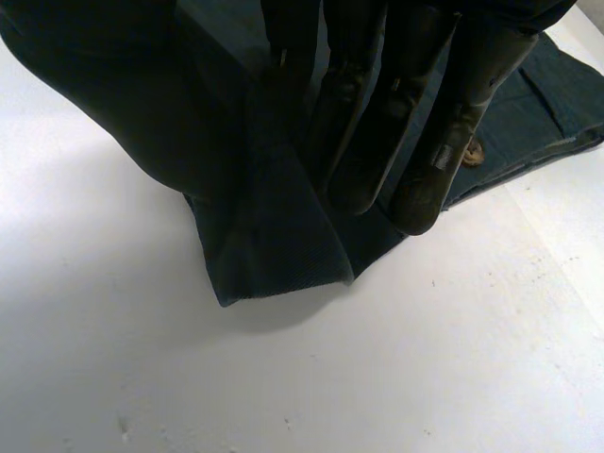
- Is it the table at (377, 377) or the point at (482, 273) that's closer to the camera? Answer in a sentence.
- Weighing the table at (377, 377) against the point at (482, 273) for camera distance, the nearer is the table at (377, 377).
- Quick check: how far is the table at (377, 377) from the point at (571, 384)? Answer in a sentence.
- Between the table at (377, 377) and the point at (571, 384), the distance is 10 centimetres.
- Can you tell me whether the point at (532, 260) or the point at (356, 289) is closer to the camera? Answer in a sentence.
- Comparing the point at (532, 260) and the point at (356, 289), the smaller distance from the camera belongs to the point at (356, 289).
